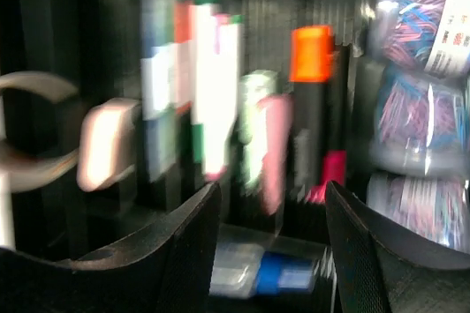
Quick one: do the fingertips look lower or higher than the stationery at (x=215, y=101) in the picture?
lower

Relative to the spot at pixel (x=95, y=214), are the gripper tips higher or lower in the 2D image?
higher

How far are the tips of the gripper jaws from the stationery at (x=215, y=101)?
6 inches

